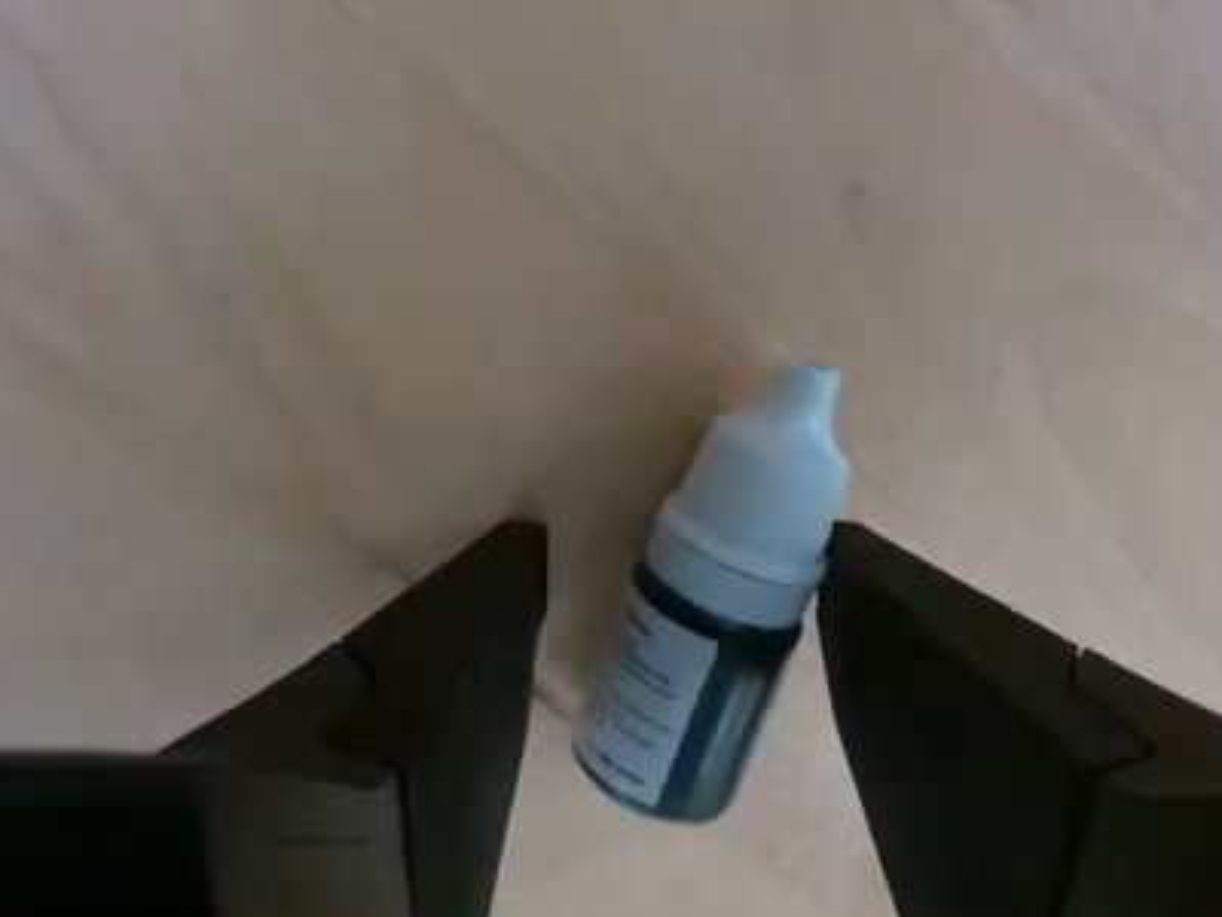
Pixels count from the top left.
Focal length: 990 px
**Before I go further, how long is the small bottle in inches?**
It measures roughly 1.9 inches.

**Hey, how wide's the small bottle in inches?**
About 0.7 inches, judging by the image.

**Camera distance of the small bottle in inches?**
Somewhere near 3.7 inches.

